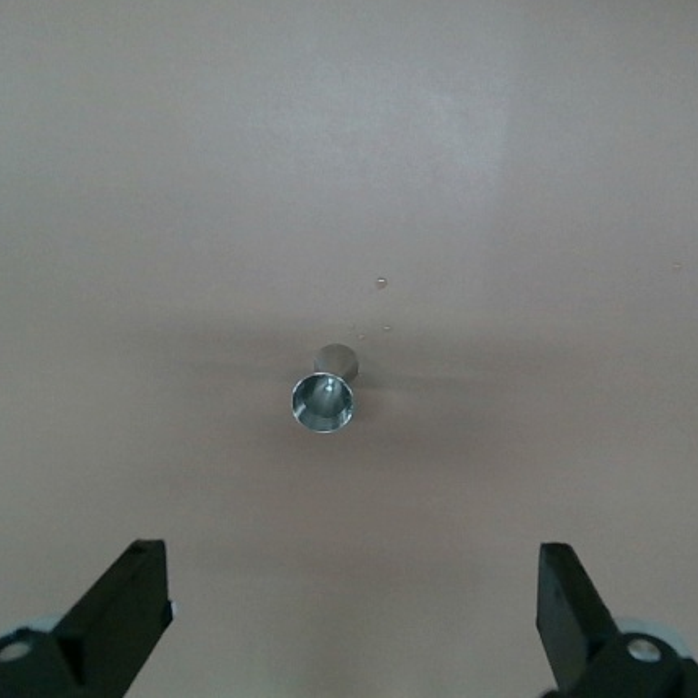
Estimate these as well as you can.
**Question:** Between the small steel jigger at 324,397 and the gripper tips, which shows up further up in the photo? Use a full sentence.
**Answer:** The small steel jigger at 324,397 is further up in the photo.

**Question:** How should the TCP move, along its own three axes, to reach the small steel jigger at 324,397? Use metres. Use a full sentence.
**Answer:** You'd move 0.047 m to the left, 0.034 m down and 0.337 m forward.

